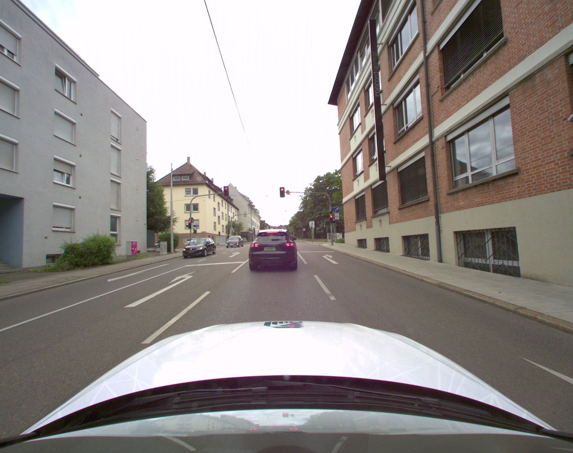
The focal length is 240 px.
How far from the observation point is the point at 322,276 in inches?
320

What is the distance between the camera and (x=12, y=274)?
10.6 metres

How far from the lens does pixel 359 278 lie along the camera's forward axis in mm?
7690

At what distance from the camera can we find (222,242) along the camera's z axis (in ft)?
143

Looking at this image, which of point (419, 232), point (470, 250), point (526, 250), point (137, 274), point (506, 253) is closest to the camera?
point (526, 250)

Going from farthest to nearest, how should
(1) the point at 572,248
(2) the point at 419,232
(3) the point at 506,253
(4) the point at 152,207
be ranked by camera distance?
(4) the point at 152,207 → (2) the point at 419,232 → (3) the point at 506,253 → (1) the point at 572,248

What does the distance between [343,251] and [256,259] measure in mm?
9558

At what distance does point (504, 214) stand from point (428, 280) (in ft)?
9.50

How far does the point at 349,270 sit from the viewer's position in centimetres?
917

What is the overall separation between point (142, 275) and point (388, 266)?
33.7 ft

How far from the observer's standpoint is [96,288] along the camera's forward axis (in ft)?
25.0

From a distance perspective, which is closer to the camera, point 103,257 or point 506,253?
point 506,253

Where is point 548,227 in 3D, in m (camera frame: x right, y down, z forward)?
(6.34, 0.03, 5.96)

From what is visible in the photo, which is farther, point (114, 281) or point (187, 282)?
point (114, 281)

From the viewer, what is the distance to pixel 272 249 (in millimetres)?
9041

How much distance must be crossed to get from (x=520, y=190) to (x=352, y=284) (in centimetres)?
516

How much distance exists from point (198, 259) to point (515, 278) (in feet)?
49.6

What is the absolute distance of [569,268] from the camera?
18.1 feet

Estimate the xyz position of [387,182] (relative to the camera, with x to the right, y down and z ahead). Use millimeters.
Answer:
(6075, -2611, 14584)

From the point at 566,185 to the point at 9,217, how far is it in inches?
836

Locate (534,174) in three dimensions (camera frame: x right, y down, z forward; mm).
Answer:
(6293, -1302, 6250)

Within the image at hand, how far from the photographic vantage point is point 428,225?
34.9 feet

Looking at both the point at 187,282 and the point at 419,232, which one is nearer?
the point at 187,282
